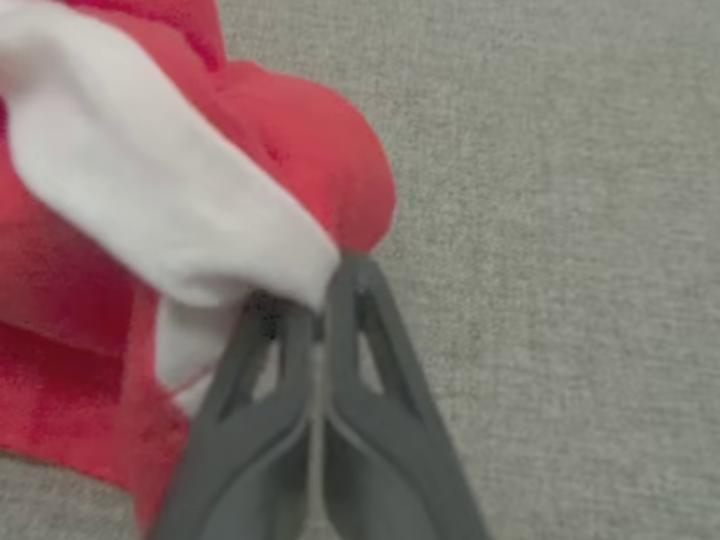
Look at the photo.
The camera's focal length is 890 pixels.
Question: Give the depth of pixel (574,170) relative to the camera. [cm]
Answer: It's about 17.3 cm away.

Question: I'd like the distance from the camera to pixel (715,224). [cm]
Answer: It's 16.8 cm away.

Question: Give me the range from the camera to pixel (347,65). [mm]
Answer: It's 189 mm away.

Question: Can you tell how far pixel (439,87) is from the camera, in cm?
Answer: Estimated at 18.7 cm.

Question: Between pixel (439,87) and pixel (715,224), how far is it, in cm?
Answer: The distance is about 6.0 cm.

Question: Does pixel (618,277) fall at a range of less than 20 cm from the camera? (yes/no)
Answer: Yes.

